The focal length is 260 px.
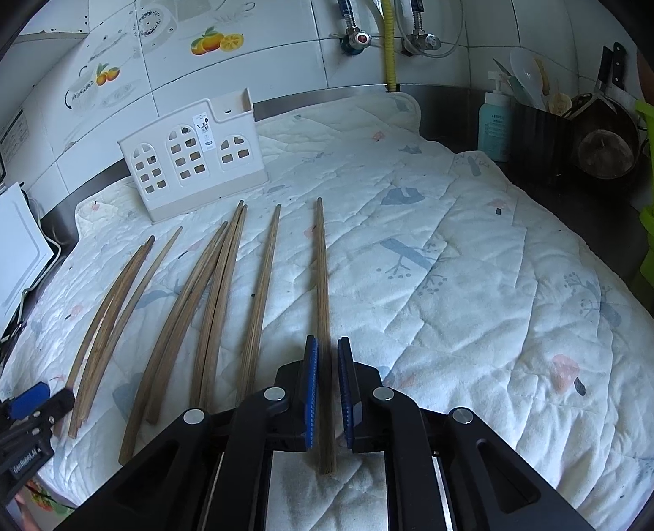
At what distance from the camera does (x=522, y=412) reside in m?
0.080

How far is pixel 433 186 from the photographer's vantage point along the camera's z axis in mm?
256

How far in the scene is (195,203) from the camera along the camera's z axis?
0.325 metres

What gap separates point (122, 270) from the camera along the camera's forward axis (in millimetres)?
239

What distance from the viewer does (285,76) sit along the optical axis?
387 mm

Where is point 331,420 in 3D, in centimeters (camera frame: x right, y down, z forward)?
(0.2, 6.8, 10.0)

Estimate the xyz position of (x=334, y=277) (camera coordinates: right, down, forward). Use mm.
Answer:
(5, 8, 173)

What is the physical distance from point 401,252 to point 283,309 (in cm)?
9.2

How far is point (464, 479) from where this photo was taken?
0.132 ft

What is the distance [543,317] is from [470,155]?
263mm

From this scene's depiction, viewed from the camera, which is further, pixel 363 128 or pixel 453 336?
pixel 363 128

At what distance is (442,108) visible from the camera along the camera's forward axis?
434 mm

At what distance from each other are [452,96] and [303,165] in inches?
14.34

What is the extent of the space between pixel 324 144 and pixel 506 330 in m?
0.425

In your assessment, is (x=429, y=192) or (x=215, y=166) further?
(x=215, y=166)

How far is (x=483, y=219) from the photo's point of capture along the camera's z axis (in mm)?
201

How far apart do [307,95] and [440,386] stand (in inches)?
19.08

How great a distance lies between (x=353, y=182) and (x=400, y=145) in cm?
17.6

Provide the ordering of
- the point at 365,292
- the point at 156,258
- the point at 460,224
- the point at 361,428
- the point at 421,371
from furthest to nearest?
1. the point at 156,258
2. the point at 460,224
3. the point at 365,292
4. the point at 421,371
5. the point at 361,428

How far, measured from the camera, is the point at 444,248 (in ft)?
0.587

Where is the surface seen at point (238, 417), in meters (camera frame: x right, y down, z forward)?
(-0.025, 0.043, 0.062)

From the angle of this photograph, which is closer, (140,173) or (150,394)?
(150,394)

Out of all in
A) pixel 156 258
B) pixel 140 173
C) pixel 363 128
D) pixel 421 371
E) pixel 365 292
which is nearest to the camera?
pixel 421 371
